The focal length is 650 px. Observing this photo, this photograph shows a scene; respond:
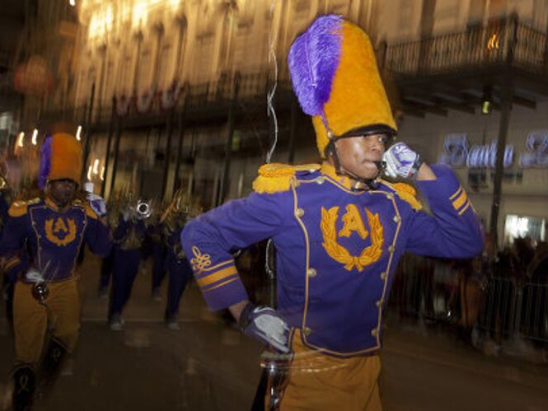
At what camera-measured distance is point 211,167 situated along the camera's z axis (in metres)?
25.1

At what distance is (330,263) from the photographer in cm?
257

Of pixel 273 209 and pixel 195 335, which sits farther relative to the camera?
pixel 195 335

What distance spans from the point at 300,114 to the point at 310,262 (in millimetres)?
14649

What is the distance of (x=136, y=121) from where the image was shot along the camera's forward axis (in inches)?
1106

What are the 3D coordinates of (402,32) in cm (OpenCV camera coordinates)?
(327, -440, 1651)

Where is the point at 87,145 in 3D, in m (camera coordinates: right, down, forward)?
(-7.33, -2.37, 25.50)

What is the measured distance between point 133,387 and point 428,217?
13.9 ft

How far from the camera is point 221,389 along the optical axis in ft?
20.7

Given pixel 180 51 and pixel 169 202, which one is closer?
pixel 169 202

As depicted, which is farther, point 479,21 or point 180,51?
point 180,51

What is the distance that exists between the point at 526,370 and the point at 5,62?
50633 millimetres

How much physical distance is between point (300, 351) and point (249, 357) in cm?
540

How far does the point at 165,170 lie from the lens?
957 inches

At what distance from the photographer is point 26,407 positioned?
442 cm

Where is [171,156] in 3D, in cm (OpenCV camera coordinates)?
(-433, -210, 2750)

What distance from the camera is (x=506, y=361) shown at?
29.0ft

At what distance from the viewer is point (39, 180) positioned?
524 centimetres

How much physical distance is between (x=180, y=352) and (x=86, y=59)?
105 feet

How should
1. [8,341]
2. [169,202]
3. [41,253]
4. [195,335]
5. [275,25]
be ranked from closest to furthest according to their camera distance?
[41,253] < [8,341] < [195,335] < [169,202] < [275,25]

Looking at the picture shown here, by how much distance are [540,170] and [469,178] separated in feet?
5.15

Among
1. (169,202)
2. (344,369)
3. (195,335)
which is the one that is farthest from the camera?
(169,202)

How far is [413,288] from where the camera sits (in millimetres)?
10995
